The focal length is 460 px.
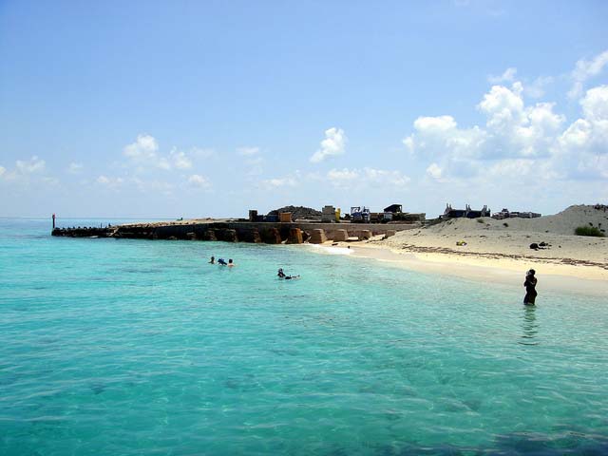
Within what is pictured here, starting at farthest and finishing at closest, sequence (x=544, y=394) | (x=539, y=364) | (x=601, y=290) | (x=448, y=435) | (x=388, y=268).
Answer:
(x=388, y=268)
(x=601, y=290)
(x=539, y=364)
(x=544, y=394)
(x=448, y=435)

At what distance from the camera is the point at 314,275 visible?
2859 cm

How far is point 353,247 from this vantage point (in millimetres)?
49094

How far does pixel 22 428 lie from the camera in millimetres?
7805

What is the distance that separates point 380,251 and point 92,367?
3514cm

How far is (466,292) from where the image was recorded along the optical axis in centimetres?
2209

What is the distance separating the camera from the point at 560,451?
6.91 metres

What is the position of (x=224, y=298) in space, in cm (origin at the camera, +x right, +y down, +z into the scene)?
(-357, 319, 2070)

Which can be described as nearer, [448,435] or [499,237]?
[448,435]

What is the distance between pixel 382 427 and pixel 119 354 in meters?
7.40

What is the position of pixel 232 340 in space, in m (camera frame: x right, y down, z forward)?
(-2.07, 3.26, 13.29)

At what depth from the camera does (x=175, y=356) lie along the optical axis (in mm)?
11719

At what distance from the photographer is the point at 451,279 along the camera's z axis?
26188mm

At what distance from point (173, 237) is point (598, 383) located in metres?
64.4

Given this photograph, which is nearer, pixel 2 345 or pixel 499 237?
pixel 2 345

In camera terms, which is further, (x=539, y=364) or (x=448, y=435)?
(x=539, y=364)

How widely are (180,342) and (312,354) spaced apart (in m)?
3.91

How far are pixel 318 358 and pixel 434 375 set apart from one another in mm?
2865

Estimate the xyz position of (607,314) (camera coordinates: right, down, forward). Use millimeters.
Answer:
(11031, 3159, 16703)

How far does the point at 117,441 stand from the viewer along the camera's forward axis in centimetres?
739

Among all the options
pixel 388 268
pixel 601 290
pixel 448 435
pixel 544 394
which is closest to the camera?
pixel 448 435

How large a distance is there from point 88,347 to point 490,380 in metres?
10.3

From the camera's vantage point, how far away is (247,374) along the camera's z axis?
1038cm
